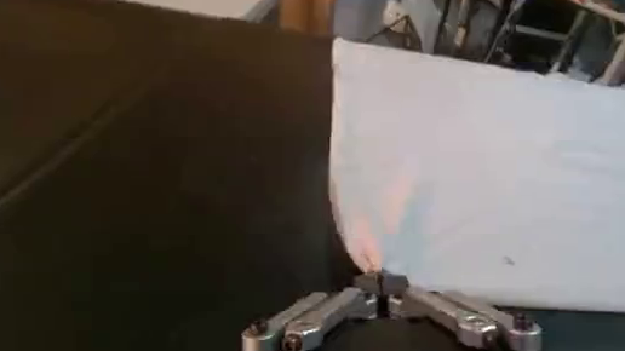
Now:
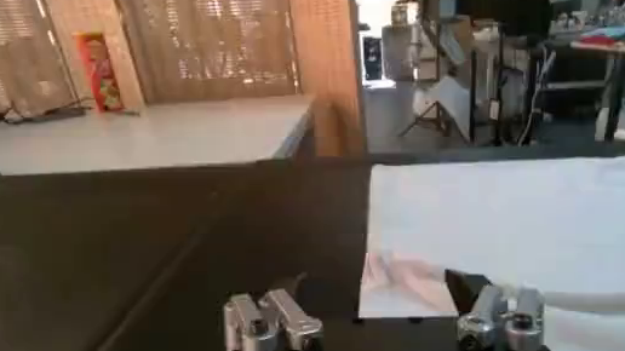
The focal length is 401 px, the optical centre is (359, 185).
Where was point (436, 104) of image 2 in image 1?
[406, 18]
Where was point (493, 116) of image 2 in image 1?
[457, 42]
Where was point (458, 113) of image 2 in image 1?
[425, 32]
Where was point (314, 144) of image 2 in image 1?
[278, 24]
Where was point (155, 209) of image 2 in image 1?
[123, 38]
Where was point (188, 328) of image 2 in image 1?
[162, 131]
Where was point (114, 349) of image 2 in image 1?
[98, 133]
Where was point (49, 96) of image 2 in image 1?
out of view
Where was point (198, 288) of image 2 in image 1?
[170, 106]
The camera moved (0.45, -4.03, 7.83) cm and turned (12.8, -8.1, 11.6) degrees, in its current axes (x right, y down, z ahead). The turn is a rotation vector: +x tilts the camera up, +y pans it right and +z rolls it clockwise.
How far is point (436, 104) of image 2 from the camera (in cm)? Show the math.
Match in image 1: (406, 18)
Lens distortion: small
Corrected for the turn = (406, 18) rotated by (-12.8, 8.1, -11.6) degrees = (435, 102)
Shift in y = 102 - 104 = -2 px, too small to triangulate
Depth: about 366.1 cm
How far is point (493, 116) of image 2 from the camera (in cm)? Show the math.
Match in image 1: (457, 42)
Lens distortion: small
Corrected for the turn = (457, 42) rotated by (-12.8, 8.1, -11.6) degrees = (490, 111)
Shift in y = 111 - 116 = -5 px, too small to triangulate
Depth: about 248.2 cm
